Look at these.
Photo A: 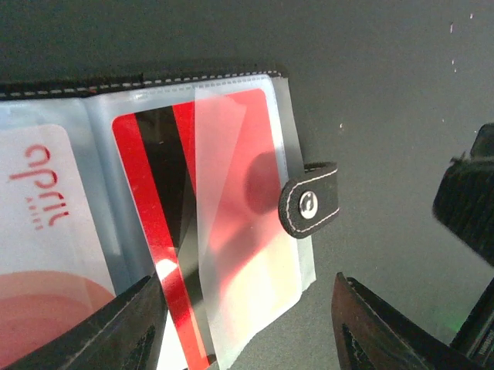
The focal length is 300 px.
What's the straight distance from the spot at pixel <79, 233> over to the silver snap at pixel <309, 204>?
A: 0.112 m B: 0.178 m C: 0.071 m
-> C
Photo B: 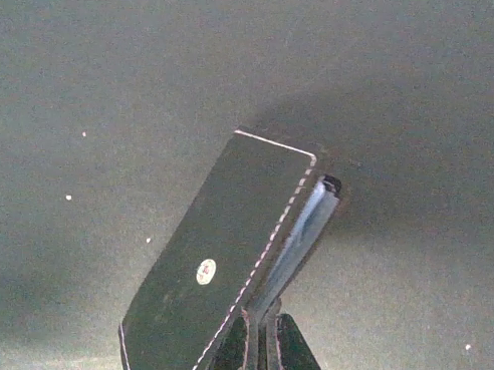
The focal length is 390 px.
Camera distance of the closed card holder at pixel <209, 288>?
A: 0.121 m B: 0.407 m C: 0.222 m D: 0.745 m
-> A
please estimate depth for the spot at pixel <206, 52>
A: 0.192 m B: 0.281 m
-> A
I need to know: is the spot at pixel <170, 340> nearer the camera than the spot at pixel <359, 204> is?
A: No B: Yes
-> B
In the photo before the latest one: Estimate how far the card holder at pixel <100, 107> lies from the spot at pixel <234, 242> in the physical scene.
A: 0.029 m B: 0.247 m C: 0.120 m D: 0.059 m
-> D
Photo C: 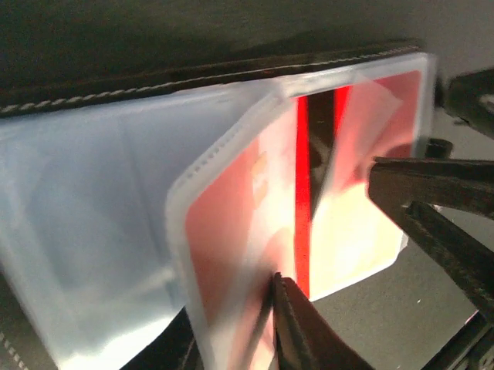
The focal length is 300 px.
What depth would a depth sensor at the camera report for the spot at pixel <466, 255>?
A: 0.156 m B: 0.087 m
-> B
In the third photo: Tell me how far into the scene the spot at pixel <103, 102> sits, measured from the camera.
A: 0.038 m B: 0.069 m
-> B
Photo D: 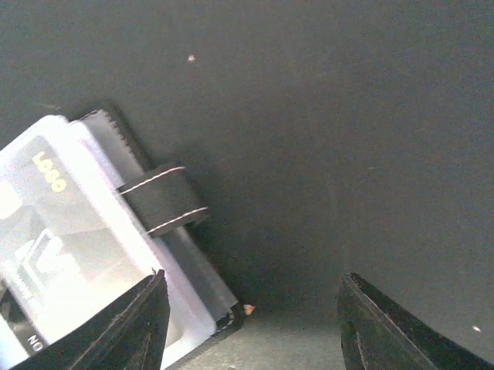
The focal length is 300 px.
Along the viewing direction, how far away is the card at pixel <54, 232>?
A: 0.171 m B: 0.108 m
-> B
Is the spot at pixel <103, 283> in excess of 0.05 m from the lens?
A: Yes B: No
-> A
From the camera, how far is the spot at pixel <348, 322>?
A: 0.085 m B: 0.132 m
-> A
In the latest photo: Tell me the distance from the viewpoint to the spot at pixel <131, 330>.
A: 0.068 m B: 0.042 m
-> A
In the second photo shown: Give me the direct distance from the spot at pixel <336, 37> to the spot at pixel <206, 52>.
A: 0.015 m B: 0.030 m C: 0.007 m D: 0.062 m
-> D
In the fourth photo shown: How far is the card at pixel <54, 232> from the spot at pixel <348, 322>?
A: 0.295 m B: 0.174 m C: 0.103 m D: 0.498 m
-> C
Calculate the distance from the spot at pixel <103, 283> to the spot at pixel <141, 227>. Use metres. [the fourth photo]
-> 0.023 m
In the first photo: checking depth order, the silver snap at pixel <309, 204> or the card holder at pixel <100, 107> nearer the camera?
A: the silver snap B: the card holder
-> B
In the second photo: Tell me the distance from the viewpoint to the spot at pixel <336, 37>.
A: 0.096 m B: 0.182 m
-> B
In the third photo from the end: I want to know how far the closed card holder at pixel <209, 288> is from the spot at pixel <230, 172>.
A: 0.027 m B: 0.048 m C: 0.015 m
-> B
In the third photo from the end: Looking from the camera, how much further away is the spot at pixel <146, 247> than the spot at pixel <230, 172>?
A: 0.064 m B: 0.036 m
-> B
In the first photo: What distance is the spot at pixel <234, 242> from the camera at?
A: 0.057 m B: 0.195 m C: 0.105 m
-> C
